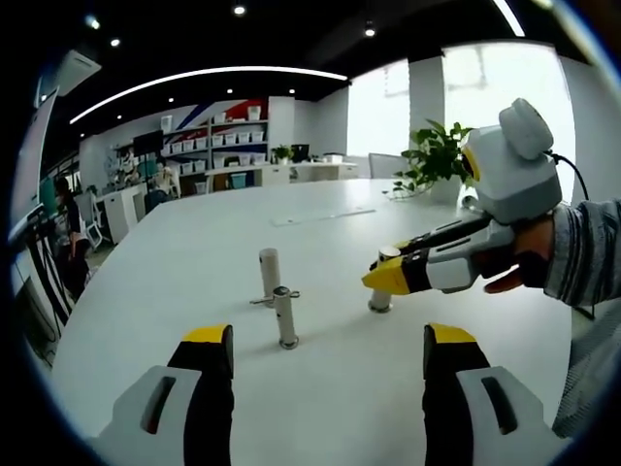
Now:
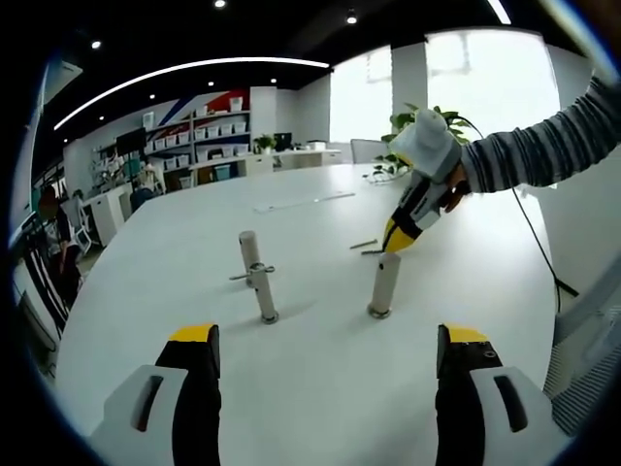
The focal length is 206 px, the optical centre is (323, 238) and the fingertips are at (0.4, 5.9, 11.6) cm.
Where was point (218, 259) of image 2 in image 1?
[234, 271]
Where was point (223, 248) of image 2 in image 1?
[240, 260]
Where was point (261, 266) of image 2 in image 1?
[285, 290]
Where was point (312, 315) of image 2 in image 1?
[334, 341]
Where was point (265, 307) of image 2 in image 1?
[285, 333]
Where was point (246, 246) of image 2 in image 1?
[267, 264]
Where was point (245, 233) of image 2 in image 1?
[266, 250]
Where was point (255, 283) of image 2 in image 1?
[277, 309]
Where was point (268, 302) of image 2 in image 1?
[289, 328]
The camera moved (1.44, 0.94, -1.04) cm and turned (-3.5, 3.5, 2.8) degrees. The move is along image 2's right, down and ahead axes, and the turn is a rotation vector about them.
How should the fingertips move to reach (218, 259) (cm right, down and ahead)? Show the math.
Match in image 1: (234, 271)
Lens distortion: small
With the camera's turn undone = (234, 271) rotated by (3.5, -3.5, -2.8) degrees = (221, 264)
Shift in y = 264 − 259 = 5 px, too small to triangulate
Depth ≈ 28.5 cm
Right of the camera ≈ -16.0 cm
Down from the camera ≈ 3.3 cm
Offset = (right, down, depth) − fingertips = (-16.0, 3.3, 28.5) − (0.4, 5.9, 11.6) = (-16.4, -2.6, 16.9) cm
Would closing now pinch that exact spot? no
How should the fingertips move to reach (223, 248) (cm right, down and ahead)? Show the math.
Match in image 1: (240, 260)
Lens distortion: small
With the camera's turn undone = (240, 260) rotated by (3.5, -3.5, -2.8) degrees = (226, 252)
Shift in y = 252 − 248 = 4 px, too small to triangulate
Depth ≈ 31.7 cm
Right of the camera ≈ -16.7 cm
Down from the camera ≈ 1.6 cm
Offset = (right, down, depth) − fingertips = (-16.7, 1.6, 31.7) − (0.4, 5.9, 11.6) = (-17.1, -4.3, 20.1) cm
Would closing now pinch that exact spot? no
